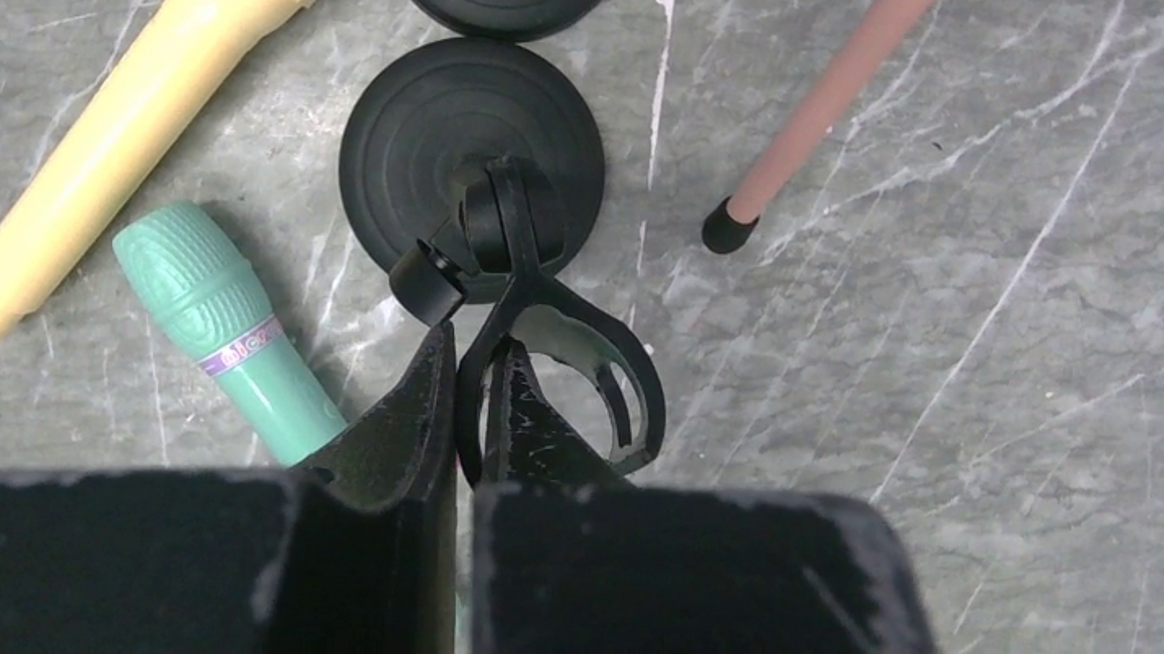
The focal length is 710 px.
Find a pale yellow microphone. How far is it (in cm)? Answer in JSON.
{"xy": [135, 103], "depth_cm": 27.6}
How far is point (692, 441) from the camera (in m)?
0.340
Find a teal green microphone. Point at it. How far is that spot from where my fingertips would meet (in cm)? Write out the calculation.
Where the fingertips would meet: pixel (485, 350), depth ≈ 14.9 cm
Teal green microphone: pixel (225, 331), depth ≈ 28.4 cm
Ahead = object depth − fingertip depth = 28.4 − 14.9 = 13.5 cm
Right of the fingertips ≈ -11.1 cm
Down from the fingertips ≈ 0.8 cm
Straight-line distance = √(ahead² + right² + down²) = √(13.5² + (-11.1)² + 0.8²) = 17.5 cm
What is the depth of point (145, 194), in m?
0.314
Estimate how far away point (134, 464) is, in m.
0.334
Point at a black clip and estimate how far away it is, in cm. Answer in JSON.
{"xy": [591, 361], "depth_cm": 15.8}
